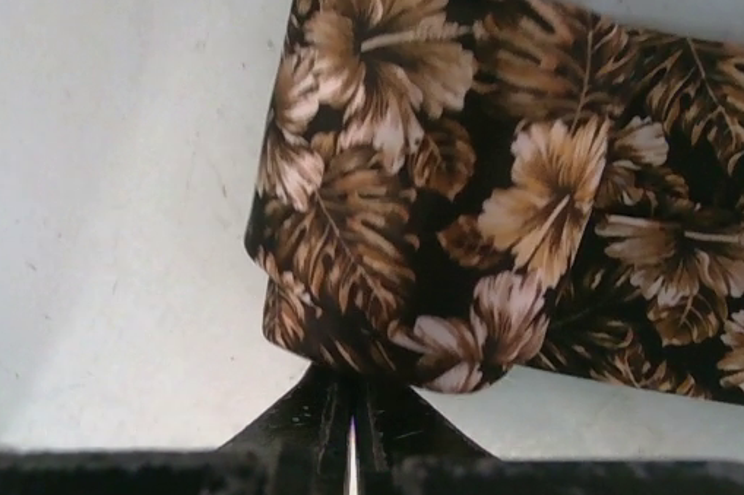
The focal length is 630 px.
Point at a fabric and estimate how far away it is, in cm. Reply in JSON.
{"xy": [575, 194], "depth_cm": 9.2}
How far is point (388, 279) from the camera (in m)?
0.093
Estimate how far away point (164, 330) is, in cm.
17.1
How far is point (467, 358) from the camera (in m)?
0.095
